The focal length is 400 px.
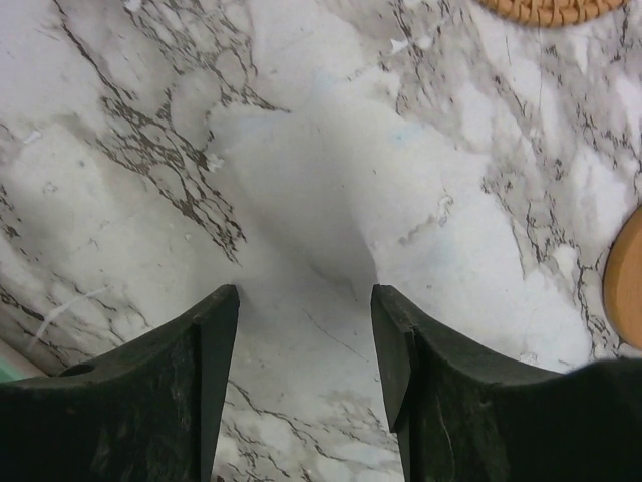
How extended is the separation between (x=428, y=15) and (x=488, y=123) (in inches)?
1.71

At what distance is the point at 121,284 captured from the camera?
0.148 meters

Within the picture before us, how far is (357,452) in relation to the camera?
0.183m

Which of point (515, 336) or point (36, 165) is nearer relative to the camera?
point (36, 165)

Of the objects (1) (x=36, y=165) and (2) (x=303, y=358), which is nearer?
(1) (x=36, y=165)

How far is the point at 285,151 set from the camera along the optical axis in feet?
0.461

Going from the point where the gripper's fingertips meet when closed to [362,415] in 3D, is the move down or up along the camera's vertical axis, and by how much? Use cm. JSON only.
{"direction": "down", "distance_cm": 5.9}

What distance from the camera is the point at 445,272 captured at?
6.37 inches

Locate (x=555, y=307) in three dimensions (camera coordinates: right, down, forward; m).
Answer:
(0.103, 0.029, 0.173)

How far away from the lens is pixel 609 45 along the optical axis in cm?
14.3

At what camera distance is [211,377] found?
10.9cm

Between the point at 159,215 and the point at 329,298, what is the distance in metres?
0.071

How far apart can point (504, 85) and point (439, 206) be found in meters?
0.049

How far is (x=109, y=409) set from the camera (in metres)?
0.057

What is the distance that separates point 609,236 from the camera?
0.166m

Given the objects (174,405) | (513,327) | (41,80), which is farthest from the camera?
(513,327)

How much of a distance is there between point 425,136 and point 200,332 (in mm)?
103

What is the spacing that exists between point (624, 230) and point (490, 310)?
0.212 feet

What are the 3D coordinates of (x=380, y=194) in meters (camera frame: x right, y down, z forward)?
(0.022, -0.018, 0.149)

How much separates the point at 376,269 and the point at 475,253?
4.2cm

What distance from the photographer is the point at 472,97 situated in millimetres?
143

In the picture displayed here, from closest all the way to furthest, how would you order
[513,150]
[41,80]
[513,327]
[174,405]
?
1. [174,405]
2. [41,80]
3. [513,150]
4. [513,327]

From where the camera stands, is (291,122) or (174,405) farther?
(291,122)

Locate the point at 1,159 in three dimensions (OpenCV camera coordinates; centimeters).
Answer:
(-10.7, -2.8, 13.0)

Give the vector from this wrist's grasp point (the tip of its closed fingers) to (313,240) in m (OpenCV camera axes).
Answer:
(0.003, -0.019, 0.002)

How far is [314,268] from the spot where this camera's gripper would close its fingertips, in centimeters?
1.0

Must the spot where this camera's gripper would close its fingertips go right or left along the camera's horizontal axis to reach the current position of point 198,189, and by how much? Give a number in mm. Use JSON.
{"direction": "left", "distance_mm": 38}
